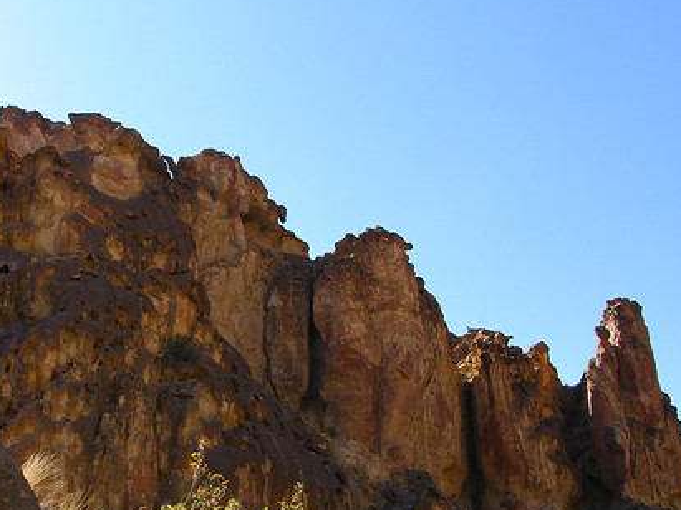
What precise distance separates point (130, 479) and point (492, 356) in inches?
1006

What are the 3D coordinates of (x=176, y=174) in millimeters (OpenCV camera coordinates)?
(-6828, -3348, 37674)

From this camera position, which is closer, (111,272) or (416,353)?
(111,272)

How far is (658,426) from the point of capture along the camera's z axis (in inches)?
1827

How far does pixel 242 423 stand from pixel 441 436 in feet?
52.1

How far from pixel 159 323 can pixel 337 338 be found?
12.9 m

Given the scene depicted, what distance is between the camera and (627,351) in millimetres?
48408

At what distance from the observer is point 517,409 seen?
4418 centimetres

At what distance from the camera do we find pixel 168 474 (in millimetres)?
24324

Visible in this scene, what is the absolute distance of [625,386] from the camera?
47.5 metres

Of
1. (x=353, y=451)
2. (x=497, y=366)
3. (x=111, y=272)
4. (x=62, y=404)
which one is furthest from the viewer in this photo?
(x=497, y=366)

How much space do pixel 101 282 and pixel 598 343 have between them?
30920 mm

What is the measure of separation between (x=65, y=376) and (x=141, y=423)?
260 centimetres

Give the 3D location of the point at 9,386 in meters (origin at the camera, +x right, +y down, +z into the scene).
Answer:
(-8.37, 3.32, 22.13)

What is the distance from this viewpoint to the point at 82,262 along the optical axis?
2616 cm

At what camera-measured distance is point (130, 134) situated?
3394 centimetres

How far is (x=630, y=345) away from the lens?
48810 millimetres

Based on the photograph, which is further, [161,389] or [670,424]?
[670,424]

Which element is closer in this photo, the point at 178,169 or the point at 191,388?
the point at 191,388

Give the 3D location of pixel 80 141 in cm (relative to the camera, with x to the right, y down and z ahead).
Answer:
(-1000, -439, 3448)

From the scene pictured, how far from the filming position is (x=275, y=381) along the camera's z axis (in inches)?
1524

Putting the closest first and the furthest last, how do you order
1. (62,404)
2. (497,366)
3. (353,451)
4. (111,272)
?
1. (62,404)
2. (111,272)
3. (353,451)
4. (497,366)

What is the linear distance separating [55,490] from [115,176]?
24.6 metres
